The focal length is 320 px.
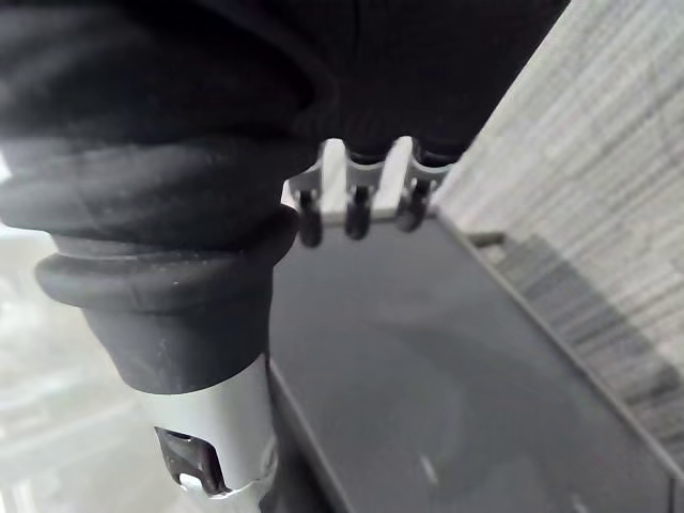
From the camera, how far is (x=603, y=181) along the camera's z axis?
463 mm

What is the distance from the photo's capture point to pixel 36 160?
0.046 meters

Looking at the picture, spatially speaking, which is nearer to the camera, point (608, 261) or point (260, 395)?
point (260, 395)

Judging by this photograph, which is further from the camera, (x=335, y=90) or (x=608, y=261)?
(x=608, y=261)

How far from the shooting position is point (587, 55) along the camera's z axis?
44.9 cm

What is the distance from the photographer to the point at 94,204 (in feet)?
0.153

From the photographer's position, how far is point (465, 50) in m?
0.068

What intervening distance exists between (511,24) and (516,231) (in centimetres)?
57.1

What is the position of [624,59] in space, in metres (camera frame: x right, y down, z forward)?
(0.393, -0.280, 0.422)

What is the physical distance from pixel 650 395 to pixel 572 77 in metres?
0.489

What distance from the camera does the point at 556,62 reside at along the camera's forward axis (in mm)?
476

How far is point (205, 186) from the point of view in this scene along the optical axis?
0.048 meters

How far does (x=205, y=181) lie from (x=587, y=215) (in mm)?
596

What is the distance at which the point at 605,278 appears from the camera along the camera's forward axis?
482 mm

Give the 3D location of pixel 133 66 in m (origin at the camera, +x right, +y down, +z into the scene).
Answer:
(-0.025, -0.025, 0.039)

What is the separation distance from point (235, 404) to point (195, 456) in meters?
0.016

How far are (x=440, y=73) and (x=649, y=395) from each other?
2.119 feet

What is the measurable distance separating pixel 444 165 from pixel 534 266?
20.51 inches

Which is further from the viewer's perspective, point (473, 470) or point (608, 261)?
point (608, 261)

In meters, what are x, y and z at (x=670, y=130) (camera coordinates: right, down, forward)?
(0.437, -0.176, 0.405)

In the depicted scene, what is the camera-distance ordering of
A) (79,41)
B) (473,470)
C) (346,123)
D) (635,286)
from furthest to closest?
1. (635,286)
2. (473,470)
3. (346,123)
4. (79,41)

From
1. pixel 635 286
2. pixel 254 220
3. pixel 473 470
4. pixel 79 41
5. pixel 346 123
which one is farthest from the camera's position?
pixel 635 286

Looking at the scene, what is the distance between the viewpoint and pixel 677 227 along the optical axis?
41.6 cm
